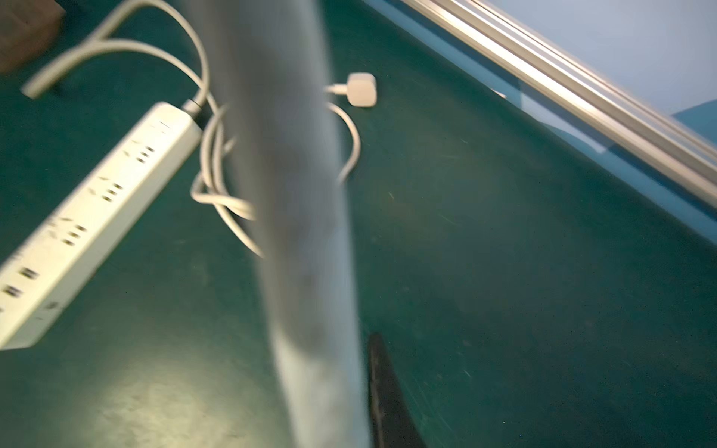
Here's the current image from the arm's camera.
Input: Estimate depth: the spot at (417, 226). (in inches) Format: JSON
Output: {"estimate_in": 11.0}
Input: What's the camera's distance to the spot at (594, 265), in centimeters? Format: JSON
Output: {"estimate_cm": 28.8}
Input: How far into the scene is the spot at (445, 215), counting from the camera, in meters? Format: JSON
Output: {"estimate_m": 0.287}
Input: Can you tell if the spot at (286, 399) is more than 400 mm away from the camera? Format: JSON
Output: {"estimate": false}
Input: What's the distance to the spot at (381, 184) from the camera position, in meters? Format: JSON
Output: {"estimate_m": 0.290}
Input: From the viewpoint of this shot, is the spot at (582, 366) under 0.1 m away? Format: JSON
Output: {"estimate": false}
